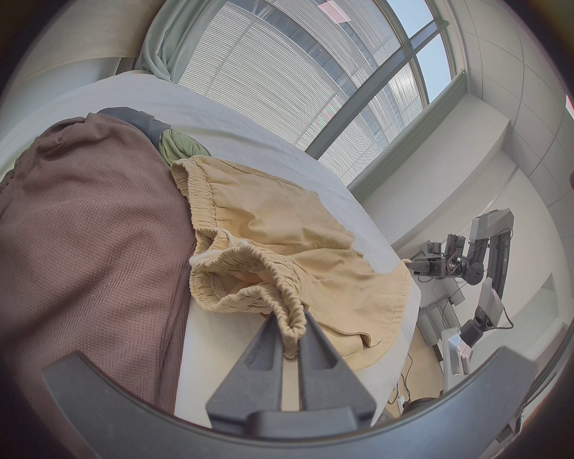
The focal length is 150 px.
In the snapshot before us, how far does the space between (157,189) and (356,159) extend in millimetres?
2001

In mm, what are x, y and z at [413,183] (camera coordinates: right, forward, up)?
(1668, 1628, 611)

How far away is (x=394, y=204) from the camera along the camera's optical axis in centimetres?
180.2

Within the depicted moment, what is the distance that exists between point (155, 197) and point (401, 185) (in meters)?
2.394

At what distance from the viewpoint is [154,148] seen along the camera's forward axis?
166 millimetres

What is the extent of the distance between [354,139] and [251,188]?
65.75 inches

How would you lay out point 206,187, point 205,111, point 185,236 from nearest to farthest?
point 185,236
point 206,187
point 205,111

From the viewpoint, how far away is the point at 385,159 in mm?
1596

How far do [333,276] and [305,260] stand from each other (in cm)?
7.4

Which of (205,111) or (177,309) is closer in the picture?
(177,309)

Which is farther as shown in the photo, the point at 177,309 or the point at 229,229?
the point at 229,229

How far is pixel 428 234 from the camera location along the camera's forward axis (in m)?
1.889

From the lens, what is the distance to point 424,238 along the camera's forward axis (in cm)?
192.1

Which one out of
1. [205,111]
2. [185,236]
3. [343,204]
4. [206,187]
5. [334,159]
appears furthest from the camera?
[334,159]

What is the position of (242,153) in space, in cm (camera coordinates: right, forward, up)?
(-12.9, 41.2, 22.0)

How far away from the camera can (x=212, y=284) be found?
120 mm

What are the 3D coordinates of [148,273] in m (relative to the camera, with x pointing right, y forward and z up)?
(-0.112, 0.097, -0.036)

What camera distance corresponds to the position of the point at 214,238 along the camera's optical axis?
0.146 metres

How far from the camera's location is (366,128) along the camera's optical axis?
137.3 centimetres

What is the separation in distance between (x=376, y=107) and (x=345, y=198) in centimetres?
120.0

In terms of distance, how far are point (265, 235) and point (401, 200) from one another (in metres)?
2.215

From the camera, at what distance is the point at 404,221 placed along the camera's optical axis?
5.595 ft

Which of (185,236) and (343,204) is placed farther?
(343,204)
